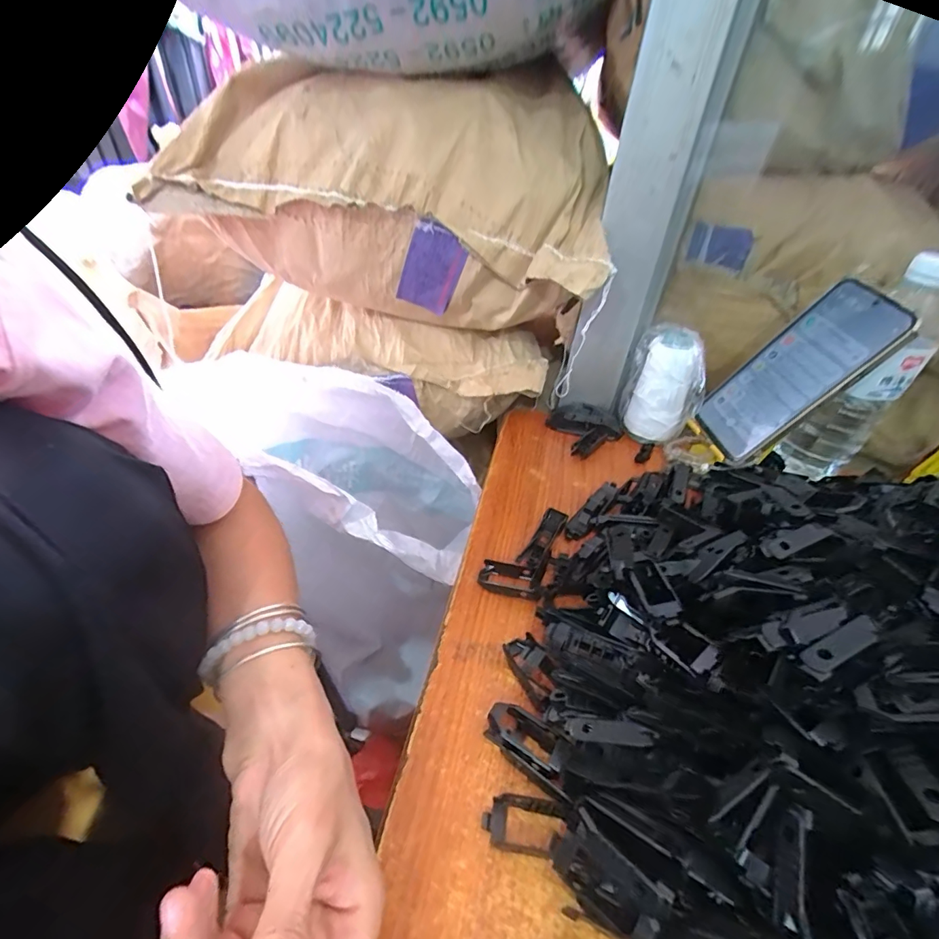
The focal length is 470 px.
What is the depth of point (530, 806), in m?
0.234
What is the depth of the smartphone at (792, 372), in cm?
41.6
